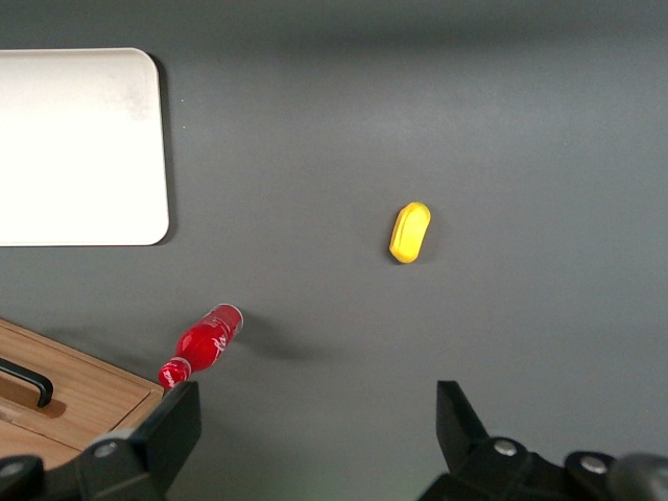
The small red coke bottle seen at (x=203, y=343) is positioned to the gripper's left.
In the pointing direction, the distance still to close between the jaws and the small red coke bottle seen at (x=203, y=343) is 12 inches.
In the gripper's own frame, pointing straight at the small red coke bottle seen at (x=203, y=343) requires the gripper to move down.
